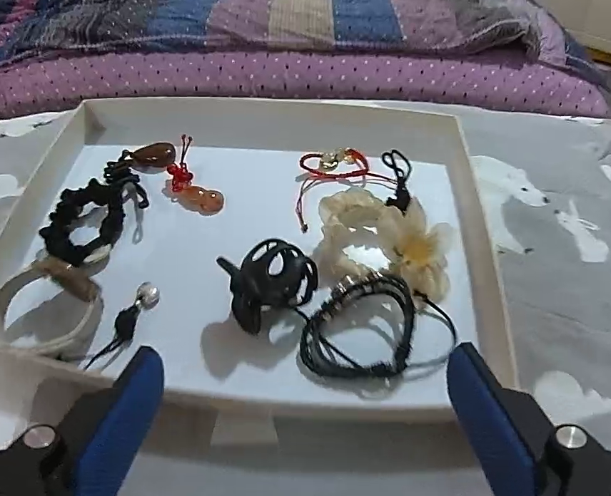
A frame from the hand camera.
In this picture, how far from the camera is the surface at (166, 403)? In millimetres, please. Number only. 226
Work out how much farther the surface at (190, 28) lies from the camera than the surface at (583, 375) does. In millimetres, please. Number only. 747
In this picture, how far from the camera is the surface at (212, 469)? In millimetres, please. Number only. 205
